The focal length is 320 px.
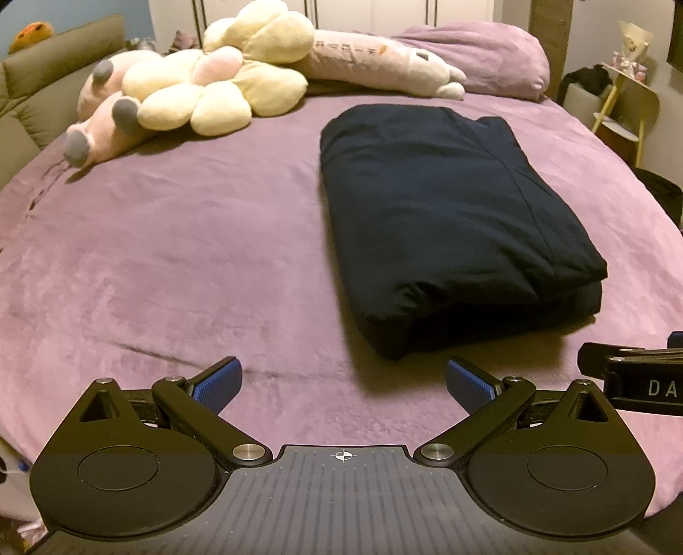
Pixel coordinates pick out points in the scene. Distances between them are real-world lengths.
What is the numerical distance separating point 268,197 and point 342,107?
1.287 ft

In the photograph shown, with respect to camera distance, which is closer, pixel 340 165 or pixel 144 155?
pixel 340 165

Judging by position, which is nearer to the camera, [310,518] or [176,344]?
[310,518]

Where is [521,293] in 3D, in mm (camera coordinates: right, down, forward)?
(129, 7, 202)

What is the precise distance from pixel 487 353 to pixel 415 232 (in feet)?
0.436

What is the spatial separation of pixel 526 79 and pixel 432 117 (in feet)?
2.323

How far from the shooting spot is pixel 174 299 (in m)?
0.333

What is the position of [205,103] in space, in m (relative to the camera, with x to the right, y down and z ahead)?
(-0.311, -0.411, 0.602)

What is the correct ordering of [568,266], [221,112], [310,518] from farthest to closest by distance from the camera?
[221,112], [568,266], [310,518]

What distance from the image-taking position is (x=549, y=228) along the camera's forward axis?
0.686ft

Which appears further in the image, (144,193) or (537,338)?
(144,193)

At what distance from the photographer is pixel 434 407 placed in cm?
24.1

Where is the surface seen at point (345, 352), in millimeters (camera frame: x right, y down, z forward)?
(5, 62, 281)

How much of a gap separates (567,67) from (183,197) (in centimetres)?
345.8

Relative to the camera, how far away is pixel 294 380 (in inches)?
10.53

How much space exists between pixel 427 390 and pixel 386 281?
105 mm

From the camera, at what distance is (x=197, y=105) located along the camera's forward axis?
603mm

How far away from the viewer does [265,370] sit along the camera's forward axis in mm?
275

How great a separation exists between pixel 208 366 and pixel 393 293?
192 millimetres

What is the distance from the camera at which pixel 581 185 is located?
0.445 meters

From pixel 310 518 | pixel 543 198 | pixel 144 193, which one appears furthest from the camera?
pixel 144 193

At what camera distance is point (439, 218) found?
22.9 cm

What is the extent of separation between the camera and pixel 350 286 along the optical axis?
0.252 metres
